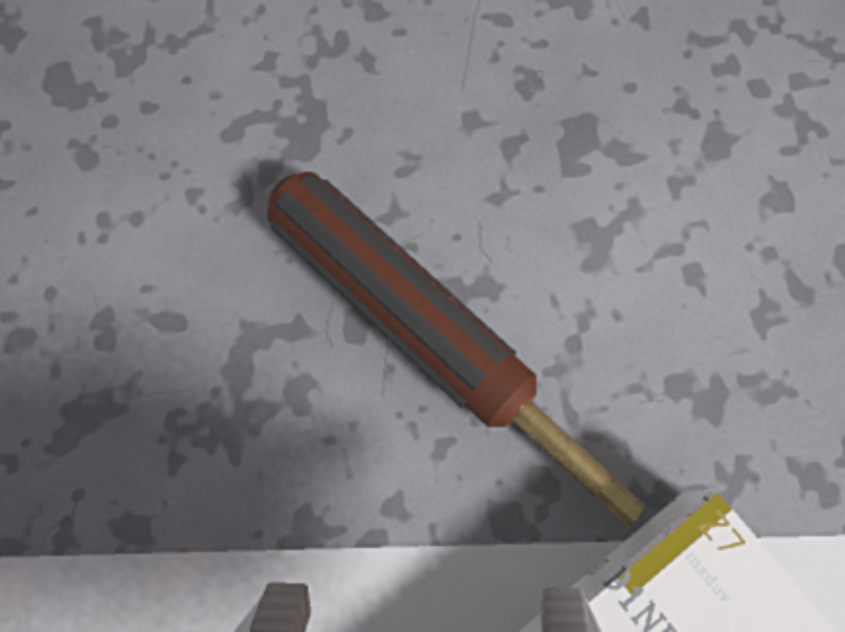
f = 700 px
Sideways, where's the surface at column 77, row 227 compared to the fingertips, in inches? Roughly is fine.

4 in to the left, approximately.

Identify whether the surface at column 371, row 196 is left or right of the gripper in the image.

Left.

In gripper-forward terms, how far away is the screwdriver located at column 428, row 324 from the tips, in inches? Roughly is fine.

2 in more.

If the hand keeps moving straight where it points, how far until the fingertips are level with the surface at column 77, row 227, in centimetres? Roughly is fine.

9 cm ahead.

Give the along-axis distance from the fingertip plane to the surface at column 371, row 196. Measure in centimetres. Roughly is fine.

Approx. 10 cm.

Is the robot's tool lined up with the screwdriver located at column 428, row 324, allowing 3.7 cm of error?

yep

